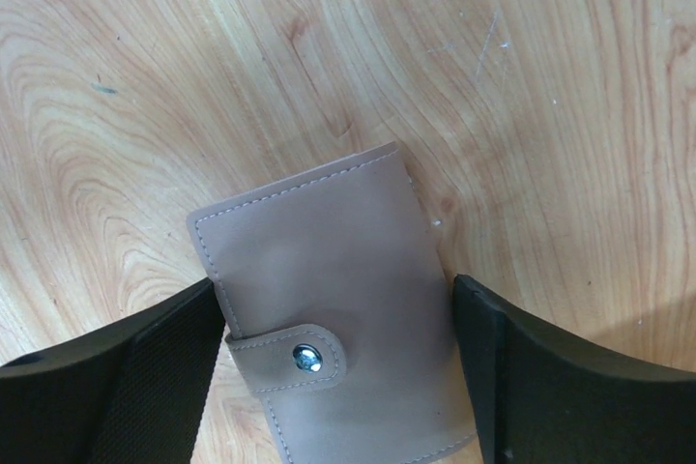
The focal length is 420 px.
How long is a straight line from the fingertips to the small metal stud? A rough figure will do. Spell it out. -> One inch
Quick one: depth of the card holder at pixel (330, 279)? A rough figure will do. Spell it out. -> Five inches
